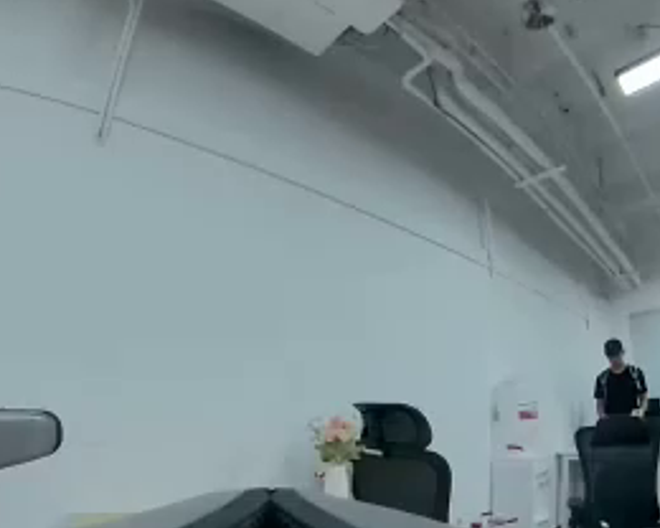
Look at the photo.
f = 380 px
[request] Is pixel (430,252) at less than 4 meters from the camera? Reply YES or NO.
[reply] YES
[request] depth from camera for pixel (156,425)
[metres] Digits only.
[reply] 1.09
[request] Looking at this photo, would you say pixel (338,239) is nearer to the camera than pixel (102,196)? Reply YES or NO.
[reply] NO
